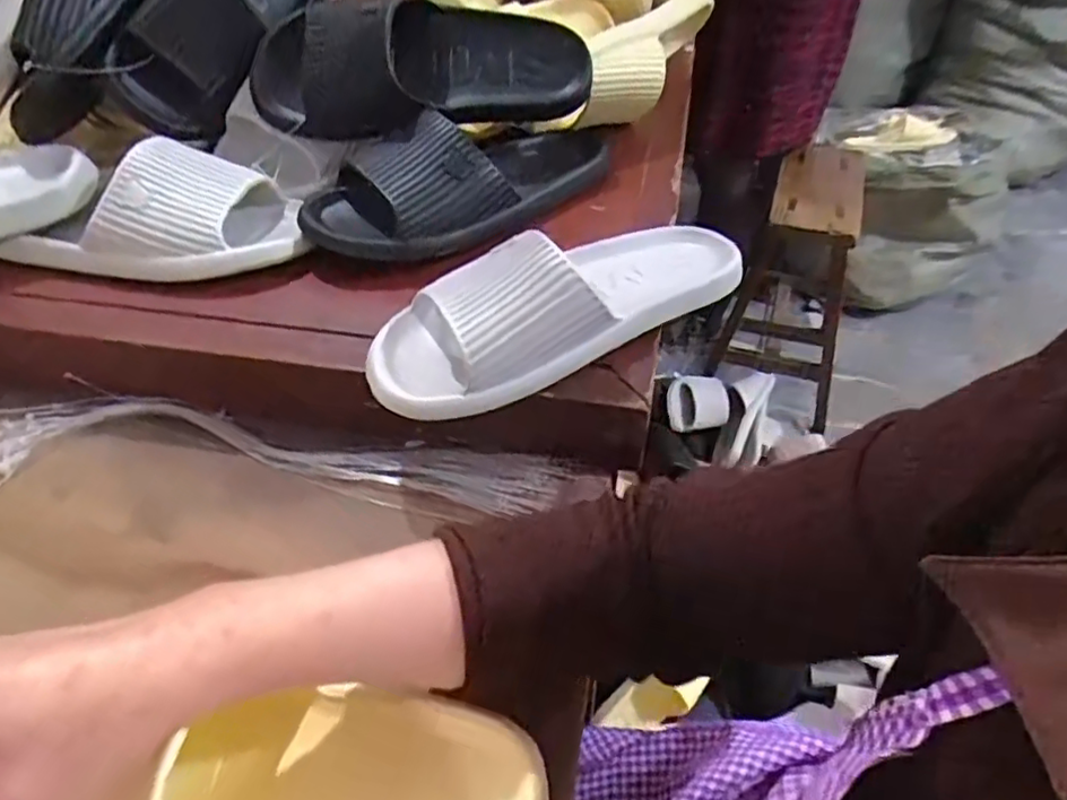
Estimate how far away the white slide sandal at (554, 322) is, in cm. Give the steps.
Edge pixels: (378, 401), (710, 230)
Physical span ≈ 24.4 cm
Span in the image = √((710 - 378)² + (401 - 230)²) = 373 px
Focal length ≈ 700 px
Distance = focal length × physical span / span in the image = 700 × 24.4 / 373 = 45.8 cm
